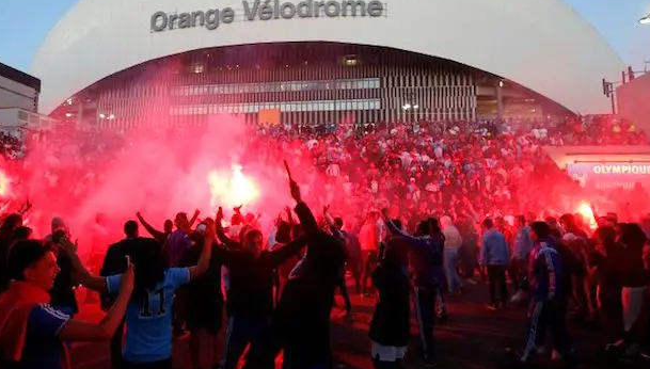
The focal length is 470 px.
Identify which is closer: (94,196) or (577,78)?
(94,196)

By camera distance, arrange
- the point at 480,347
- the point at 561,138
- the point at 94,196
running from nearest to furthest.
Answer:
the point at 480,347, the point at 94,196, the point at 561,138

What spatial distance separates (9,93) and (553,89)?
4874 centimetres

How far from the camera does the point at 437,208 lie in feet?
56.7

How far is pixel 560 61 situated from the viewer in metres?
41.6

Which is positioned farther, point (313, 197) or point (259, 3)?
point (259, 3)

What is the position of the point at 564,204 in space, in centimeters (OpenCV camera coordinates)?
(802, 65, 1642)

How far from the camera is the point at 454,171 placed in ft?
62.1

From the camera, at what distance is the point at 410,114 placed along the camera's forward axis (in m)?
36.1

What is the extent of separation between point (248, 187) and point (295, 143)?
23.0ft

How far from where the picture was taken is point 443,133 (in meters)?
25.1

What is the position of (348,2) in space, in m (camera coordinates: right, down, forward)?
(1.85, -14.56, 37.14)

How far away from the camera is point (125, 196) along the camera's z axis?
15.8m

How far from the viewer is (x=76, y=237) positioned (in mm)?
11784

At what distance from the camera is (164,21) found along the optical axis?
3892 centimetres

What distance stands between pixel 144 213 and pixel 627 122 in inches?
969

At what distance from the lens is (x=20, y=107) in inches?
1686

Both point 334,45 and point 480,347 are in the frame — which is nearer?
point 480,347

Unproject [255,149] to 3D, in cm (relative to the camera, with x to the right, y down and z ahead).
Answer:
(-305, -152, 2030)

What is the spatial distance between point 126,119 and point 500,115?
31.1 meters

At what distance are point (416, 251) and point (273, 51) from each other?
113 ft

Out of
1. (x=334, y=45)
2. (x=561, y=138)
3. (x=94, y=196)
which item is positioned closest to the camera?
(x=94, y=196)

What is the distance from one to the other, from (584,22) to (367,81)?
25.3 m
